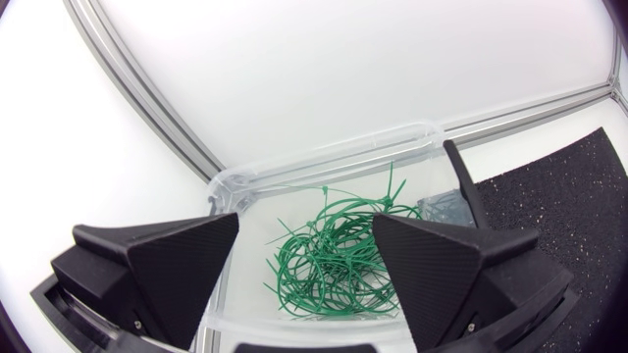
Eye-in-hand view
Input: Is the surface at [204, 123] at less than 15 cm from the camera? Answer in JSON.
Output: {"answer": false}
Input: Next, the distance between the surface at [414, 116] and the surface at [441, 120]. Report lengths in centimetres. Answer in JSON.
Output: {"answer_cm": 5.8}
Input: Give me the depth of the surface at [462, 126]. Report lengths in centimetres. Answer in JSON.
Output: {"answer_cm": 32.8}
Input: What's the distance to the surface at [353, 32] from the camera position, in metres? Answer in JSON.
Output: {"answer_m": 0.255}
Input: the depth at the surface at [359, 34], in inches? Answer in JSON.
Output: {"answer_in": 10.1}
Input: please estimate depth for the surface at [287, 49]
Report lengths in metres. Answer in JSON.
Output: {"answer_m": 0.277}
